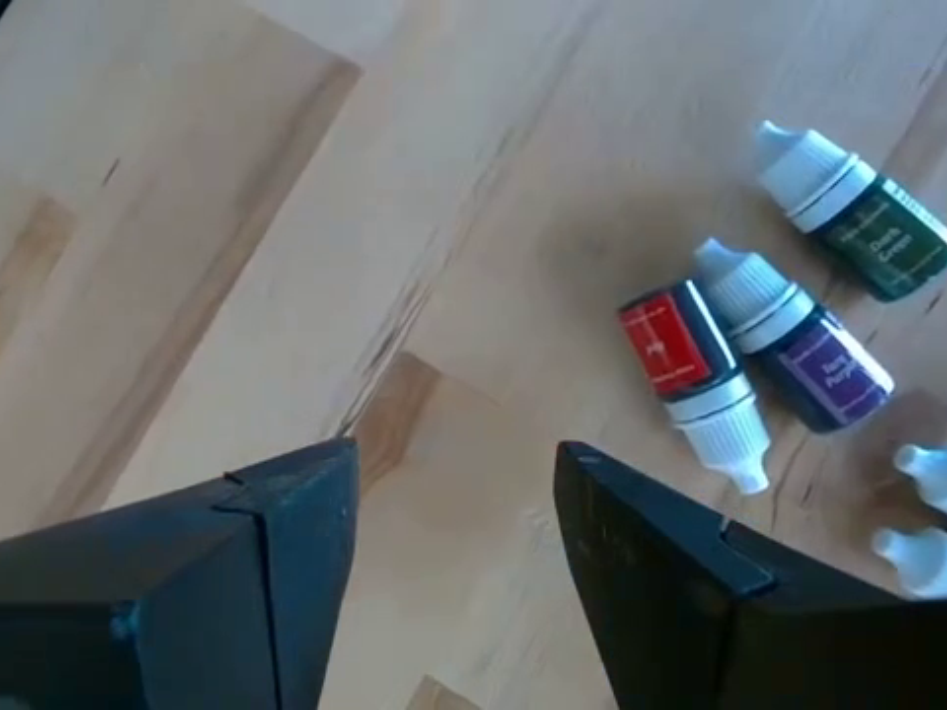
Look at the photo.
Prompt: What size is the green bottle seen at (851, 208) along its longest edge? [cm]
Response: 4.8 centimetres

Prompt: Camera distance of the green bottle seen at (851, 208)? [cm]
Response: 13.7 centimetres

